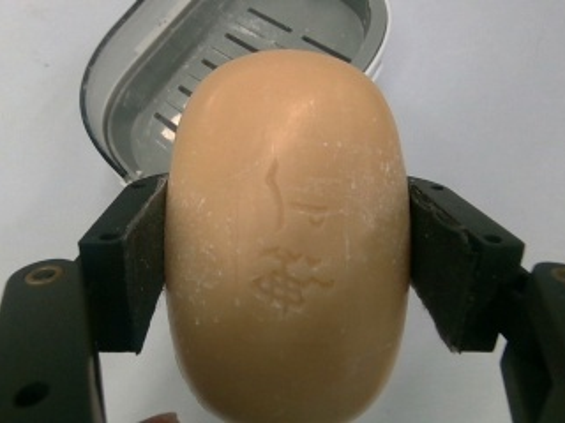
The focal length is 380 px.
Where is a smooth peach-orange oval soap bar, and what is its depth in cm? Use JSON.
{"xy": [288, 237], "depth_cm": 7.5}
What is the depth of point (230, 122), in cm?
8.1
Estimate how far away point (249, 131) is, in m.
0.079
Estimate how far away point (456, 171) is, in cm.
19.4
